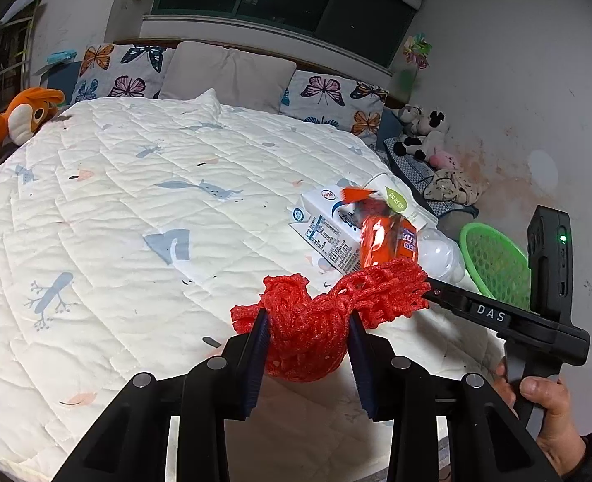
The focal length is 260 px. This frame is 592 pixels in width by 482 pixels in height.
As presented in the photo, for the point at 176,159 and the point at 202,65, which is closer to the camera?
the point at 176,159

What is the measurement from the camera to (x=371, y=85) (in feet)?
3.775

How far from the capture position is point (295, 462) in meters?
0.115

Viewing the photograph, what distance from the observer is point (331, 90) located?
3.574 ft

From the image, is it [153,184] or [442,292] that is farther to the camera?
[153,184]

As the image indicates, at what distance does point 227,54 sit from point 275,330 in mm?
1254

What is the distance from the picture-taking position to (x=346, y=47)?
163.1cm

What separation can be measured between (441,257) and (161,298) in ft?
0.908

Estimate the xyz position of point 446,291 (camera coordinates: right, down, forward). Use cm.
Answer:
(11.6, 3.8, 17.0)

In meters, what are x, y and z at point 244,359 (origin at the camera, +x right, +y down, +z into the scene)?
(-0.017, 0.038, 0.076)

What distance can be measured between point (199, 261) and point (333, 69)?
206.3cm

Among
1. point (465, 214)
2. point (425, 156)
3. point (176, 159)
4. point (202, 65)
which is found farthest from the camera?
point (425, 156)

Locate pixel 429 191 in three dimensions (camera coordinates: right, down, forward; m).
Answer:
(0.630, -0.242, 1.076)

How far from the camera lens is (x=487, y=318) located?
0.129 m

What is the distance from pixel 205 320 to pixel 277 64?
1201 millimetres

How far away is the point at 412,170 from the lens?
1.243 m

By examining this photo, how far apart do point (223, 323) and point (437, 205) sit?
3.726ft

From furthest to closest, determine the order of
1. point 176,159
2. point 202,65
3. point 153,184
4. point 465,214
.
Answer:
point 465,214
point 202,65
point 176,159
point 153,184

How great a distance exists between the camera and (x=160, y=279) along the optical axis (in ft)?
0.596

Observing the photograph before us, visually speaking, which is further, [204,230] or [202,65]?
[202,65]

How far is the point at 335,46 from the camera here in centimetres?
157.5

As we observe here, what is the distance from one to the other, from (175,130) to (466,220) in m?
1.222

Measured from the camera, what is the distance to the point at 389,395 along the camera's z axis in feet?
0.198
